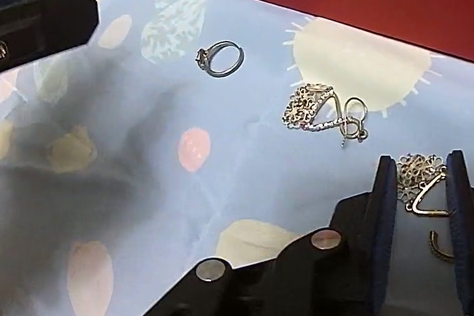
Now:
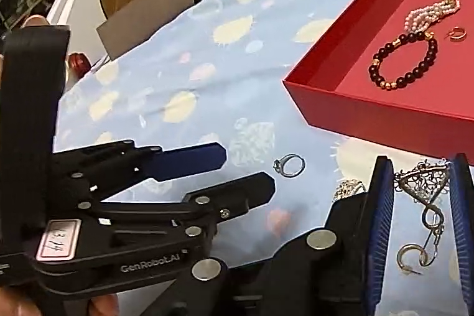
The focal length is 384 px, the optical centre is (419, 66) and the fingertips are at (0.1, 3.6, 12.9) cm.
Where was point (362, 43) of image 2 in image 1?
out of view
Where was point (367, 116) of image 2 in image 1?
out of view
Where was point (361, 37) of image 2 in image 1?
out of view
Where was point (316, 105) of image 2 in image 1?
out of view
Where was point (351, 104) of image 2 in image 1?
out of view
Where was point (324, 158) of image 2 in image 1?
[274, 47]
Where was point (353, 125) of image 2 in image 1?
out of view
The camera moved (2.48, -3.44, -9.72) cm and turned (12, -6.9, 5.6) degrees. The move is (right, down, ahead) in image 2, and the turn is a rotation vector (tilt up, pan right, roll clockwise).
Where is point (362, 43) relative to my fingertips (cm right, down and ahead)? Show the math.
Same point in image 1: out of view, so can't triangulate
Depth ≈ 34.9 cm
Right of the camera = (x - centre x) × depth / focal length = (362 - 419) × 34.9 / 384 = -5.2 cm
Down from the camera = (y - centre y) × depth / focal length = (43 - 66) × 34.9 / 384 = -2.1 cm
Offset = (right, down, depth) - fingertips = (-5.2, -2.1, 34.9) - (0.1, 3.6, 12.9) = (-5.3, -5.7, 22.0) cm
Would the fingertips close on that exact spot? no
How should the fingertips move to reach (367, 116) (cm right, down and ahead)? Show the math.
Same point in image 1: out of view, so can't triangulate
Depth ≈ 24.7 cm
Right of the camera = (x - centre x) × depth / focal length = (367 - 419) × 24.7 / 384 = -3.3 cm
Down from the camera = (y - centre y) × depth / focal length = (116 - 66) × 24.7 / 384 = 3.2 cm
Offset = (right, down, depth) - fingertips = (-3.3, 3.2, 24.7) - (0.1, 3.6, 12.9) = (-3.4, -0.4, 11.8) cm
Would the fingertips close on that exact spot? no
